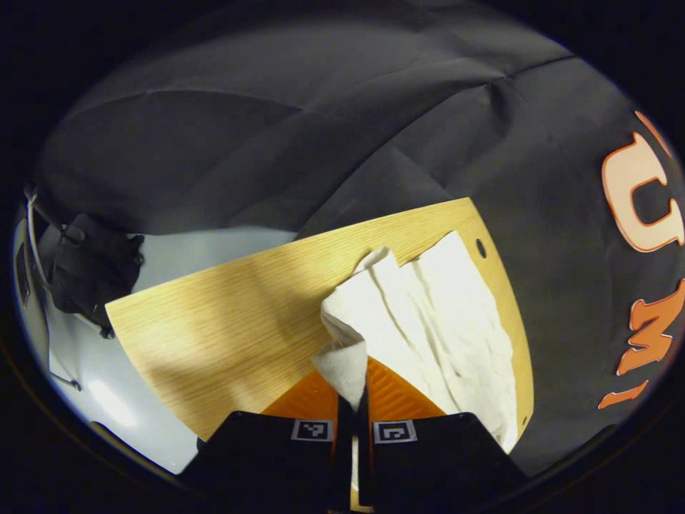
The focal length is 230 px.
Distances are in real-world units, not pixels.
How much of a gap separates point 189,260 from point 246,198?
35.2 centimetres

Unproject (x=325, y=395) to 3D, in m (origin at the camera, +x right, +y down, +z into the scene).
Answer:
(-0.009, 0.075, 0.091)

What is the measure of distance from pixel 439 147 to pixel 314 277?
0.521 m

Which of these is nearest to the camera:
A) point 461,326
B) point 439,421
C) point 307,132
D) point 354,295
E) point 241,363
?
point 439,421

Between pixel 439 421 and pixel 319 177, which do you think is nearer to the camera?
pixel 439 421

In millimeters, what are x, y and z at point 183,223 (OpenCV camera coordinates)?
(-557, -133, 648)

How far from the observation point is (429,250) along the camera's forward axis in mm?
319

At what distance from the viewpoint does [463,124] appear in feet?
1.358

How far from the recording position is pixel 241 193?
0.606m

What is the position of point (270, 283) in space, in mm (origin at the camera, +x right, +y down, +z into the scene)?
(-61, 25, 186)

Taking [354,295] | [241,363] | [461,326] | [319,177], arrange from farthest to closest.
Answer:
[319,177] > [461,326] > [354,295] > [241,363]

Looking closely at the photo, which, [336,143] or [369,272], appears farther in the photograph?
[336,143]

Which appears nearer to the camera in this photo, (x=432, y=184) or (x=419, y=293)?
(x=419, y=293)

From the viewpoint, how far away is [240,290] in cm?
16.9

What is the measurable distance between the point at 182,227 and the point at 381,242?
0.739 metres

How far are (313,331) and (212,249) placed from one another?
75.2 cm

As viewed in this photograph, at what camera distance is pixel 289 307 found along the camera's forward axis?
188 millimetres

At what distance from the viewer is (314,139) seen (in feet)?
1.546

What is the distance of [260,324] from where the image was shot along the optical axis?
0.553 ft

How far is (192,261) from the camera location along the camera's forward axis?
2.342 ft

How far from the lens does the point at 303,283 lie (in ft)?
0.666

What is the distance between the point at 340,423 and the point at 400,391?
1.52 inches

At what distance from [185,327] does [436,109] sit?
628 millimetres
